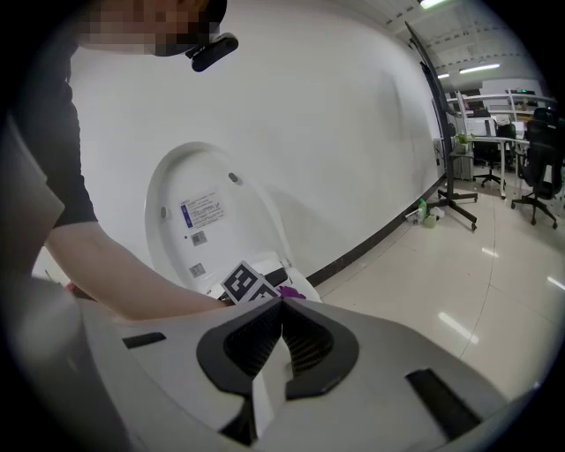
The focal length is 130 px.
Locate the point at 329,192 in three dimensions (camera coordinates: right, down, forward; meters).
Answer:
(0.266, -0.191, 0.737)

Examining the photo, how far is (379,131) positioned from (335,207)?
30.50 inches

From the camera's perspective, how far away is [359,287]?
29.43 inches

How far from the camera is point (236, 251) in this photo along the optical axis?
0.435 m

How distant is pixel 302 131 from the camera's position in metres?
0.609

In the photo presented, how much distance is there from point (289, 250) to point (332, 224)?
1.474 feet

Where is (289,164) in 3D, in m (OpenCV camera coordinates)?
(0.027, -0.304, 0.627)

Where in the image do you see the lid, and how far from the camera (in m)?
(208, 220), 0.409 m

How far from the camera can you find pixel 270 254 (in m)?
0.442

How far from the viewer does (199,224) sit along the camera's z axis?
0.402m

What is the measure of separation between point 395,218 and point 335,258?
2.615ft

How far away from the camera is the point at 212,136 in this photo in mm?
458

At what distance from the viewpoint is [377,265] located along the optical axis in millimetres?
834

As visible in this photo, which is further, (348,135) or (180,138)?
(348,135)

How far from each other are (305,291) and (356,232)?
0.676m

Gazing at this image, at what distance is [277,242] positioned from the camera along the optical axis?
17.28 inches

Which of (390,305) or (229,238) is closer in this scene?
(229,238)

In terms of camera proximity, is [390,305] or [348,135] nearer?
[390,305]
